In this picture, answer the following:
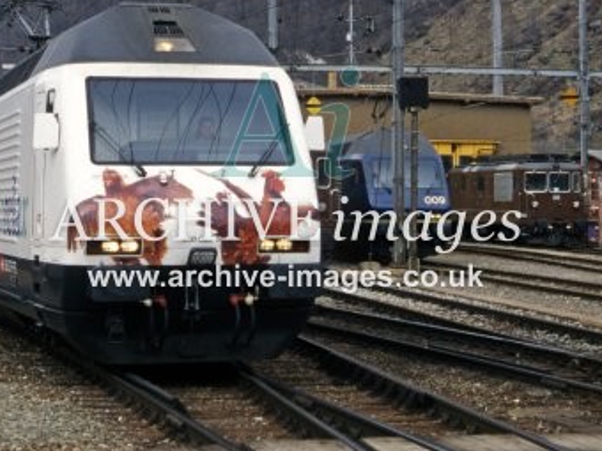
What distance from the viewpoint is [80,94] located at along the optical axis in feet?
44.1

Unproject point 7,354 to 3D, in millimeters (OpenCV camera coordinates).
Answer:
(-3170, 1398, 16849)

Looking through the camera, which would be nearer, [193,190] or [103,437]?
[103,437]

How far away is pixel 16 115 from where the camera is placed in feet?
51.0

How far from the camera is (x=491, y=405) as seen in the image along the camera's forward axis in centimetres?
1262

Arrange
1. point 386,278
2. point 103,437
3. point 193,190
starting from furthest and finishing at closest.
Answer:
point 386,278 > point 193,190 > point 103,437

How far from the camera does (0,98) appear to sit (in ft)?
56.2

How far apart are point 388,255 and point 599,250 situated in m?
8.46

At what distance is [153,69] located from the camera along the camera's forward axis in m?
13.7

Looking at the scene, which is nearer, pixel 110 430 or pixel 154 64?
pixel 110 430

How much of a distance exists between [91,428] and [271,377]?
10.2ft

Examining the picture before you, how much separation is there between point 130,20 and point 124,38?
332 mm

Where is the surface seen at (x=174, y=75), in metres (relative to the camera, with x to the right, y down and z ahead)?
(-1.12, -1.33, 13.72)

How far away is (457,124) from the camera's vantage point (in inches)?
2414

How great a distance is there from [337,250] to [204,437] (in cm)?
2823

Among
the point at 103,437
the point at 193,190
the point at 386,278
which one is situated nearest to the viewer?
the point at 103,437

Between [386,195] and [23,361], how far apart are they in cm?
2004

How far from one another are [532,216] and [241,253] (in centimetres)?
3356

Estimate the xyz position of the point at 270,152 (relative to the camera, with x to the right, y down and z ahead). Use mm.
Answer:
(-272, -636, 13627)

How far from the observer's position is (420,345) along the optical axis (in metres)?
16.8

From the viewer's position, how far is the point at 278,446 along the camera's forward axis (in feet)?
32.8

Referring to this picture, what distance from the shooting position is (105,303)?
1273cm
